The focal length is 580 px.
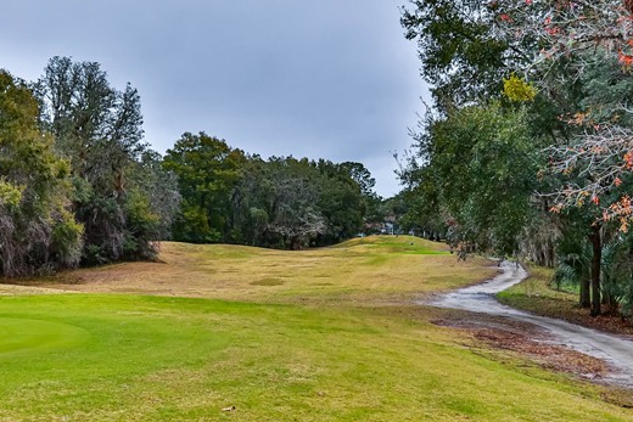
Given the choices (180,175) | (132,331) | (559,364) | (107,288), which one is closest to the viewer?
(132,331)

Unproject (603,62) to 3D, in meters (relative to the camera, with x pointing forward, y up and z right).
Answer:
(14.65, 3.54, 6.85)

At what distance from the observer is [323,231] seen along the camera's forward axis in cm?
7176

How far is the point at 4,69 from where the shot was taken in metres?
31.7

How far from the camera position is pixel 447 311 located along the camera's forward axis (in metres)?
20.9

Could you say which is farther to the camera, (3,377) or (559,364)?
(559,364)

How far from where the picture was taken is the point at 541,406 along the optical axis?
21.3 feet

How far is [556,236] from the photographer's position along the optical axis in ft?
59.5

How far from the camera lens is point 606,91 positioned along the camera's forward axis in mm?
14609

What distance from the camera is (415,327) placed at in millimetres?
15786

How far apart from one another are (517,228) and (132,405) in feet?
46.2

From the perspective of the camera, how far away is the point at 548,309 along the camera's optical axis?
73.5ft

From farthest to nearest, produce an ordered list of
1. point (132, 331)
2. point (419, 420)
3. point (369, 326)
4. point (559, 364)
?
point (369, 326) > point (559, 364) > point (132, 331) > point (419, 420)

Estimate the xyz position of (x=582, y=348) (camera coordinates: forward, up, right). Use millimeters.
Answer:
(13988, -3273, 6222)

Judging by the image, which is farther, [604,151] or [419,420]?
[604,151]

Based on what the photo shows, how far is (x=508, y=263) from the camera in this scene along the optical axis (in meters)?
44.6

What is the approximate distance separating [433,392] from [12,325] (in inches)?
276

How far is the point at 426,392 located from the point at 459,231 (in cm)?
1476

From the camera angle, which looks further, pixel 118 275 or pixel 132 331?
pixel 118 275

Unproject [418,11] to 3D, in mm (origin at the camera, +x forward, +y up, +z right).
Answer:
(20519, 6790, 3409)

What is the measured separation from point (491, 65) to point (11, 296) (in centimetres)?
1679

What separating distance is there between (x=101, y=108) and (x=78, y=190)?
22.4ft

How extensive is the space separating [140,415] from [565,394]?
5.84 meters
